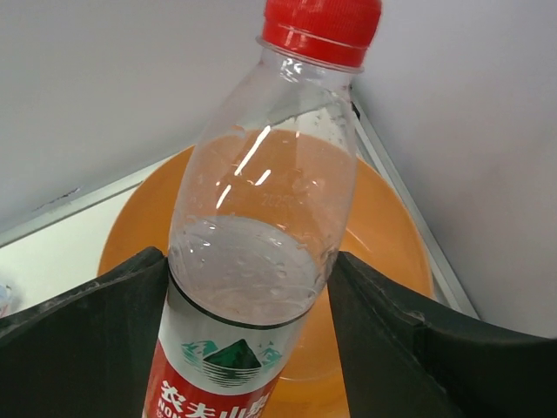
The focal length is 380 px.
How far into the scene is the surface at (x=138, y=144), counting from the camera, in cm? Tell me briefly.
The camera is separated from the surface at (x=138, y=144) by 54.9 cm.
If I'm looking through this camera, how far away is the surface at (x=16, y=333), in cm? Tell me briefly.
The camera sees the surface at (x=16, y=333) at a depth of 5.8 cm.
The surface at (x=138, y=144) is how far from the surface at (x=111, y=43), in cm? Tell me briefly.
Between the surface at (x=111, y=43) and the surface at (x=138, y=144), the distance is 18.3 cm.
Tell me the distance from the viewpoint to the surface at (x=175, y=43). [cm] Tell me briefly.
From the viewpoint of this photo, the surface at (x=175, y=43) is 41.9 cm away.
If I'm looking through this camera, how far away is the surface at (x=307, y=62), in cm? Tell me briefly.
From where the picture was taken, the surface at (x=307, y=62) is about 10.8 cm away.
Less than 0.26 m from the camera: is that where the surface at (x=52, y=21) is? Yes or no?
No
